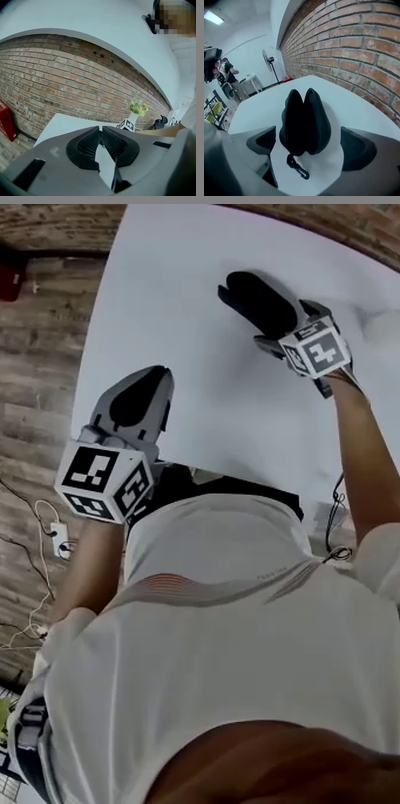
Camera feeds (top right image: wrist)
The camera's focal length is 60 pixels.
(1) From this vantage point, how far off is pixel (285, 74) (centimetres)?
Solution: 233.7 centimetres
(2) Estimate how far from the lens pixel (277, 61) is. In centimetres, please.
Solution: 196.9 centimetres
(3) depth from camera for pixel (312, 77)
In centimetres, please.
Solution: 40.6 centimetres
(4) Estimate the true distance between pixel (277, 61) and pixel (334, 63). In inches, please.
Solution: 93.0 inches
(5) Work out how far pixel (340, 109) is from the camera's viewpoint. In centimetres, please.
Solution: 15.8 centimetres
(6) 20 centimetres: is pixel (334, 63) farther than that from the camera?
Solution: yes
